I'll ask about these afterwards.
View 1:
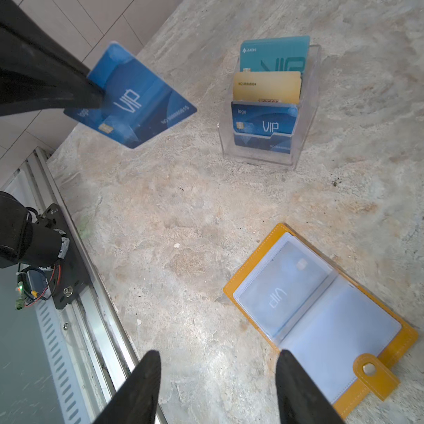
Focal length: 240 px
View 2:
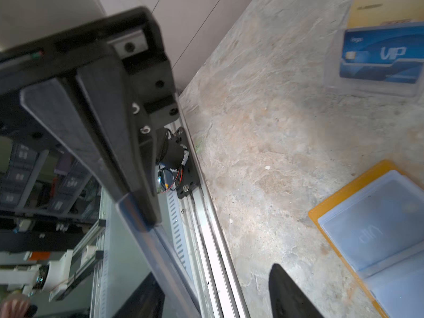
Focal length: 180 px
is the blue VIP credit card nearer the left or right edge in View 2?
right
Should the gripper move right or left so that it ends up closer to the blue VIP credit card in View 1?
left
